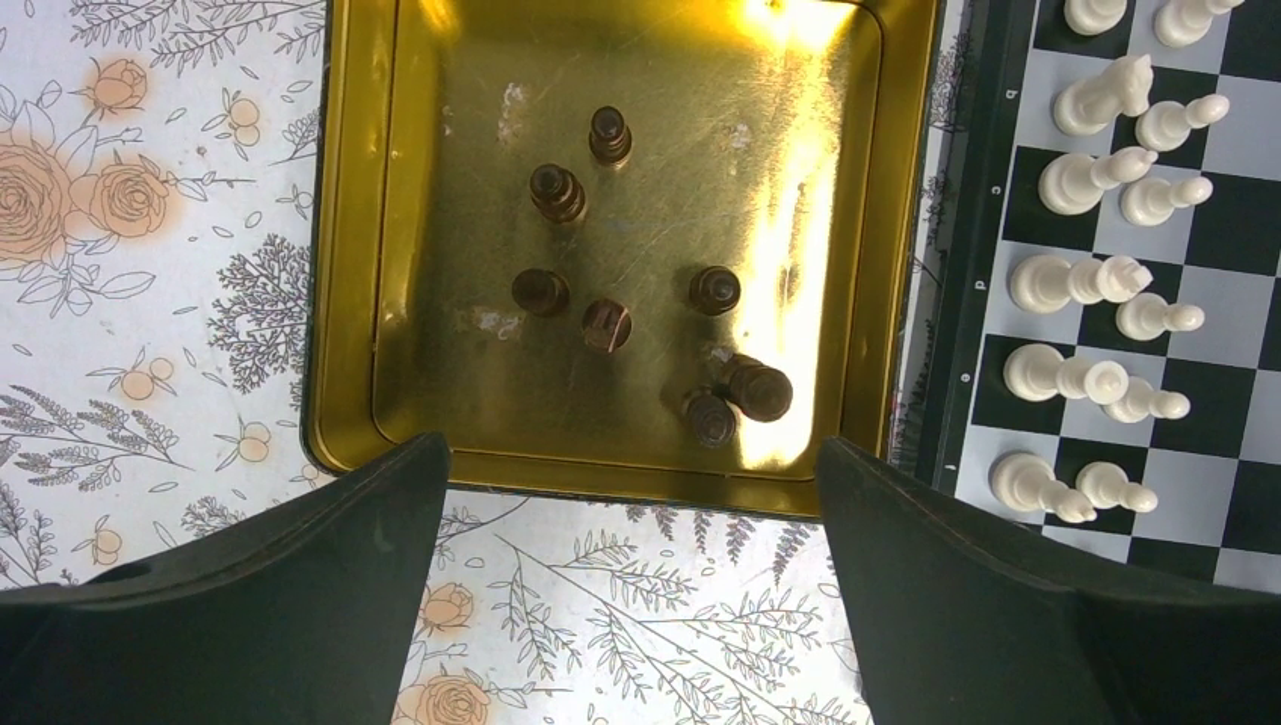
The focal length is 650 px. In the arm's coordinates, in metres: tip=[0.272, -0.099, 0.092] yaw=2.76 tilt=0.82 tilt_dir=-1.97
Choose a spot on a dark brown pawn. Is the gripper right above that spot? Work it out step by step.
Dark brown pawn: at (558, 195)
Going straight down, the gripper lands at: (632, 409)
Gap right in the image: about -0.023 m
Gap up in the image: about 0.067 m
Image right, in the arm's axes = (cos(yaw), sin(yaw)) = (cos(2.76), sin(2.76)) = (-0.928, 0.372)
Image up, in the arm's axes = (-sin(yaw), cos(yaw)) = (-0.372, -0.928)
Move = gap right * image right + gap up * image up = -0.023 * (-0.928, 0.372) + 0.067 * (-0.372, -0.928) = (-0.004, -0.071) m
New position = tip + move = (0.272, -0.099) + (-0.004, -0.071) = (0.268, -0.170) m
Length of the move = sqrt((-0.004)^2 + (-0.071)^2) = 0.071 m
Lined up (within 0.02 m)? 0.071 >= 0.02, so no
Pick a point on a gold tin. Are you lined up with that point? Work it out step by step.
Gold tin: at (766, 91)
Going straight down, the gripper lands at: (632, 409)
Gap right in the image: about 0.046 m
Gap up in the image: about 0.111 m
Image right, in the arm's axes = (cos(yaw), sin(yaw)) = (cos(2.76), sin(2.76)) = (-0.928, 0.372)
Image up, in the arm's axes = (-sin(yaw), cos(yaw)) = (-0.372, -0.928)
Move = gap right * image right + gap up * image up = 0.046 * (-0.928, 0.372) + 0.111 * (-0.372, -0.928) = (-0.084, -0.086) m
New position = tip + move = (0.272, -0.099) + (-0.084, -0.086) = (0.188, -0.185) m
Length of the move = sqrt((-0.084)^2 + (-0.086)^2) = 0.120 m
Lined up (within 0.02 m)? 0.120 >= 0.02, so no
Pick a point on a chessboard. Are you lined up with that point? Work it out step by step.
Chessboard: at (1203, 459)
Going straight down, the gripper lands at: (632, 409)
Gap right in the image: about 0.197 m
Gap up in the image: about -0.015 m
Image right, in the arm's axes = (cos(yaw), sin(yaw)) = (cos(2.76), sin(2.76)) = (-0.928, 0.372)
Image up, in the arm's axes = (-sin(yaw), cos(yaw)) = (-0.372, -0.928)
Move = gap right * image right + gap up * image up = 0.197 * (-0.928, 0.372) + (-0.015) * (-0.372, -0.928) = (-0.177, 0.087) m
New position = tip + move = (0.272, -0.099) + (-0.177, 0.087) = (0.095, -0.012) m
Length of the move = sqrt((-0.177)^2 + 0.087^2) = 0.197 m
Lined up (within 0.02 m)? 0.197 >= 0.02, so no
